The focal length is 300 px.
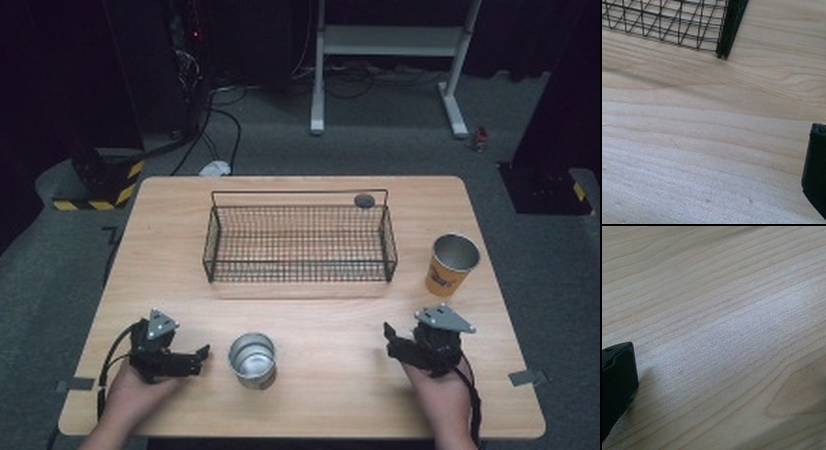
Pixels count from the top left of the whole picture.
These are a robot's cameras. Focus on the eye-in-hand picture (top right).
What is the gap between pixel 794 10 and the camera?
0.25m

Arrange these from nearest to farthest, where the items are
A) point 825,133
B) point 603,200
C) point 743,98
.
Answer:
point 825,133 → point 603,200 → point 743,98

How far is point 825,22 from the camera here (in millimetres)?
248

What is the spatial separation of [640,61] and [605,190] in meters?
0.09

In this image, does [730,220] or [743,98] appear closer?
[730,220]

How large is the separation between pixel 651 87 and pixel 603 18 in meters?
0.08

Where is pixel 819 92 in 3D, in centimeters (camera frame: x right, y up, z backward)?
(6.4, 1.1, -19.6)

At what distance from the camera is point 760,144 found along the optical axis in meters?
0.16

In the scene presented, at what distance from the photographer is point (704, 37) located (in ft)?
0.71

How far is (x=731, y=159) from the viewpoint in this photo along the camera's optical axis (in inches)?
6.14

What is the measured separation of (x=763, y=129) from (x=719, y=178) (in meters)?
0.04

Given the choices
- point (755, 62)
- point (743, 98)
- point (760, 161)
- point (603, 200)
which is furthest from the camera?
point (755, 62)

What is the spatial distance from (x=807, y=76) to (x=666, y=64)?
0.302ft

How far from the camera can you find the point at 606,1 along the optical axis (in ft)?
0.72

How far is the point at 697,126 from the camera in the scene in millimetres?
166

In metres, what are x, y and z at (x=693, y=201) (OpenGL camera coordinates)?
(-0.010, -0.043, -0.138)

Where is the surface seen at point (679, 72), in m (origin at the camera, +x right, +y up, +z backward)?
(-0.023, 0.025, -0.192)

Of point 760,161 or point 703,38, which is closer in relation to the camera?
point 760,161

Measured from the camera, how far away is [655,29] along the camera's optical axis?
218mm

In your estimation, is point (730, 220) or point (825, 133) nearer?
point (825, 133)

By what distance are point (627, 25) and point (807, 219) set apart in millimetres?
175

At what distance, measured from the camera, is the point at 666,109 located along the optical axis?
17.1cm

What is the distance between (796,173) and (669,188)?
6.5 cm
